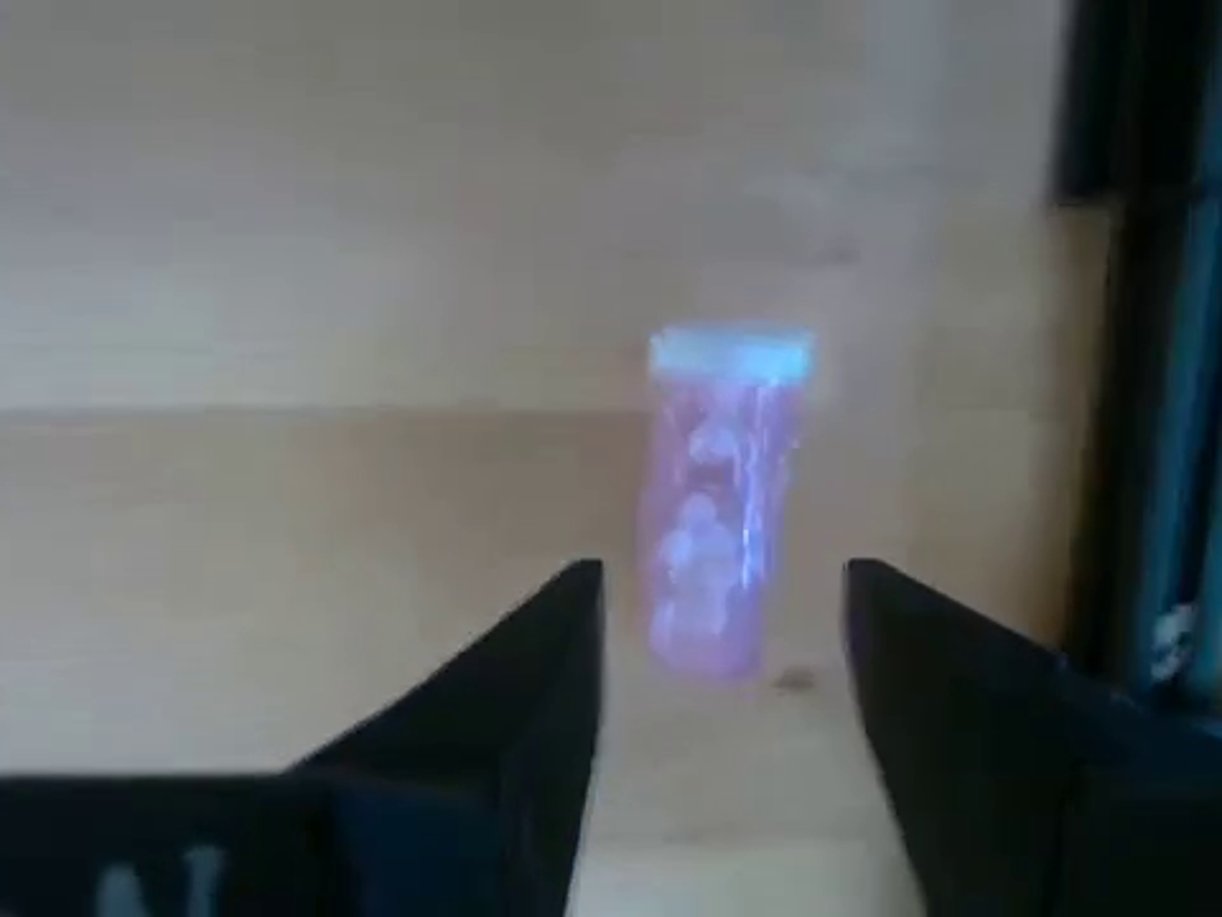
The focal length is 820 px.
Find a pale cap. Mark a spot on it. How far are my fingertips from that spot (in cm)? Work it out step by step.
Where the fingertips would meet: at (741, 591), depth ≈ 10.9 cm
Pale cap: at (731, 355), depth ≈ 15.1 cm
Ahead = object depth - fingertip depth = 15.1 - 10.9 = 4.2 cm
Right of the fingertips ≈ 0.2 cm
Down from the fingertips ≈ -3.6 cm
Distance = √(ahead² + right² + down²) = √(4.2² + 0.2² + (-3.6)²) = 5.5 cm
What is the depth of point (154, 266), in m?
0.143
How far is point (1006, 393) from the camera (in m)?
0.157
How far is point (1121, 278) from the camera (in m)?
0.152
